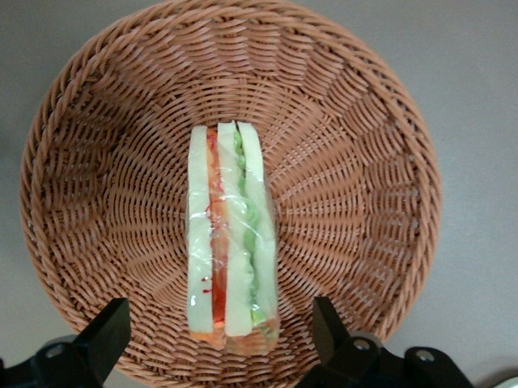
Input: What would you say the width of the sandwich at (231,251) is (centimeters)?
Output: 4.9cm
Input: Let me know the depth of the basket at (97,162). In centimeters, please.
Output: 25.0cm
Input: Need depth of the sandwich at (231,251) from the camera. In centimeters, please.
Output: 16.5cm
